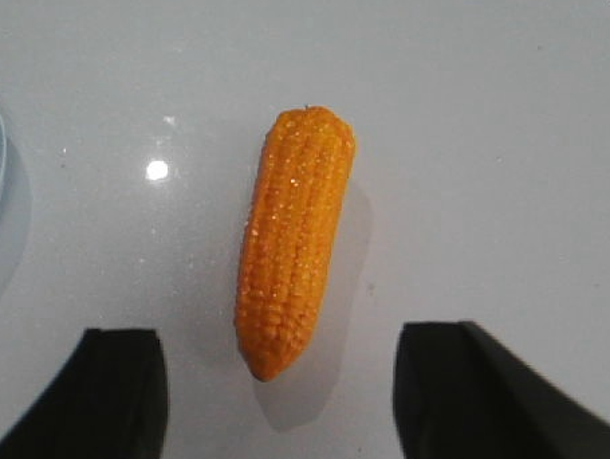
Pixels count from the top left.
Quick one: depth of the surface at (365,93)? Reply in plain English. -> The surface at (365,93) appears at a camera distance of 0.382 m.
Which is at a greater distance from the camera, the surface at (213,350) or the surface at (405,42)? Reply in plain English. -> Of the surface at (213,350) and the surface at (405,42), the one farther from the camera is the surface at (405,42).
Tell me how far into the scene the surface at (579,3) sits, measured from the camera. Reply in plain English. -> Seen from the camera, the surface at (579,3) lies at a depth of 0.415 m.
